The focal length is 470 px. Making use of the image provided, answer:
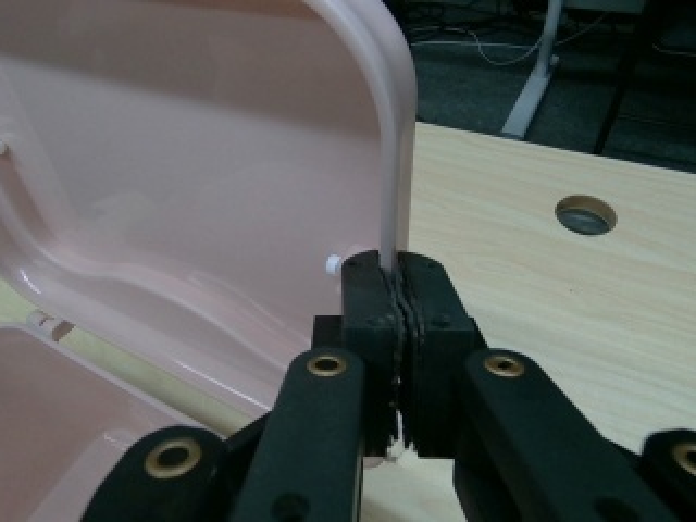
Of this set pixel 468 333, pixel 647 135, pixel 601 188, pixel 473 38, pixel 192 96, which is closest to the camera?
pixel 468 333

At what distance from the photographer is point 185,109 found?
16.5 cm

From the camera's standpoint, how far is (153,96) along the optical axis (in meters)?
0.17

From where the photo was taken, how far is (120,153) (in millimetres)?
192

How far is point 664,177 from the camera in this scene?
0.43 metres

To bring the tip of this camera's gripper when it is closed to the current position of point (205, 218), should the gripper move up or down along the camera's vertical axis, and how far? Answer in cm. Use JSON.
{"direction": "up", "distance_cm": 2.3}

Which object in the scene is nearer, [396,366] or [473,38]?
[396,366]

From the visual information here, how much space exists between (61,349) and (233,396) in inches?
3.65

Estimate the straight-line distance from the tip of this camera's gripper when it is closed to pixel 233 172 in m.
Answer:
0.09

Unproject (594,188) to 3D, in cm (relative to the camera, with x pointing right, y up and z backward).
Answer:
(22.4, 6.6, -42.8)

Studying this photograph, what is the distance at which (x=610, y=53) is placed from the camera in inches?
67.00

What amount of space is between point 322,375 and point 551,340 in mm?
310

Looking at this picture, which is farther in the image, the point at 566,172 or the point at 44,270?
the point at 566,172

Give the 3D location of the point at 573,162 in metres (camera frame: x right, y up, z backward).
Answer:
(0.217, 0.095, -0.454)

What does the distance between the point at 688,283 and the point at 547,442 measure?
0.38m

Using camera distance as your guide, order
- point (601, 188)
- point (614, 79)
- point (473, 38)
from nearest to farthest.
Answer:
point (601, 188) → point (614, 79) → point (473, 38)

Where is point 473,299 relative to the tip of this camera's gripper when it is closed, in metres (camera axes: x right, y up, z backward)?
(0.088, -0.023, -0.254)

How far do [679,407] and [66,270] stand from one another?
368mm

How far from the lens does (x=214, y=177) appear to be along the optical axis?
0.578 feet

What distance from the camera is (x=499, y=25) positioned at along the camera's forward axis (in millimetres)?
1912

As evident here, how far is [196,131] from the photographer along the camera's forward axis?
0.551ft

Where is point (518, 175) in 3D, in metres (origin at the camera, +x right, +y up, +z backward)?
(0.163, 0.082, -0.450)

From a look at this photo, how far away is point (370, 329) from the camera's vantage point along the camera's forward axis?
0.08m

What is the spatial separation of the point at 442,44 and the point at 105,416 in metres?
1.91

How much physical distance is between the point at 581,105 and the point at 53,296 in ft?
5.47

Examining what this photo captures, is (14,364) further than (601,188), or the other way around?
(601,188)

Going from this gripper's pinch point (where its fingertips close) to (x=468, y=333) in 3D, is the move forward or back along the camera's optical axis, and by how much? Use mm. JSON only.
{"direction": "back", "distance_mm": 36}
